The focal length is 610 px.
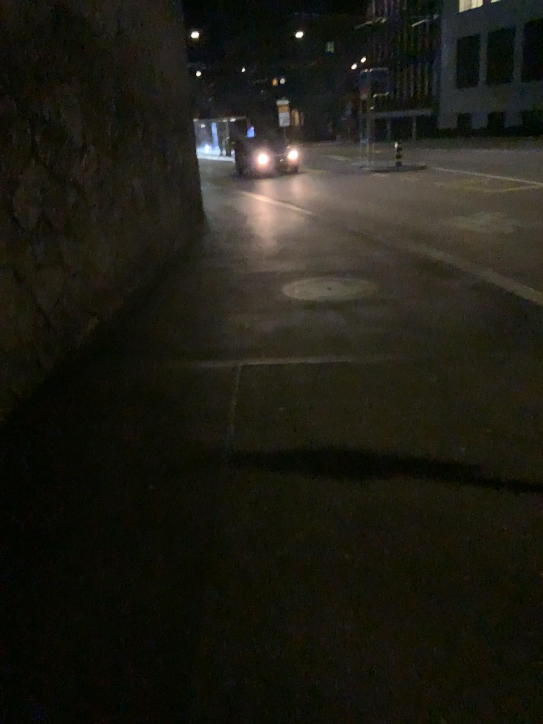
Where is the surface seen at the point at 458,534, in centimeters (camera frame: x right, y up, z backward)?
(73, -70, -236)

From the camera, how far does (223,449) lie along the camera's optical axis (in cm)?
308

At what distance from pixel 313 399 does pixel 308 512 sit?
1.16m

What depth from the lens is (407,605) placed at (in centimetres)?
201

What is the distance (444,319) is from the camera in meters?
4.98

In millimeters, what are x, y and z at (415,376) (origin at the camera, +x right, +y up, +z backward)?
(933, -142, -3889)

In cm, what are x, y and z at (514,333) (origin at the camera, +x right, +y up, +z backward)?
(185, 15, -459)

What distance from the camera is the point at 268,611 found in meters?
2.00

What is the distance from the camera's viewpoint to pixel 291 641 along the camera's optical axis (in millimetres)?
1871

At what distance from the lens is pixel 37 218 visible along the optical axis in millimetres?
4102

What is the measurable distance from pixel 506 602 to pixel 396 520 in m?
0.55

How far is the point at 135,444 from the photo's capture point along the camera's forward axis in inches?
124

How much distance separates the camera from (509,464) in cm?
283

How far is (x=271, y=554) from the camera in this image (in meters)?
2.28

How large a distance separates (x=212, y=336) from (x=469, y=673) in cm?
341

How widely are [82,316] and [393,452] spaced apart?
9.33 feet

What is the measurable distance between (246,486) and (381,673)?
113cm

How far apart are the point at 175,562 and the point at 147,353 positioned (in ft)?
7.99
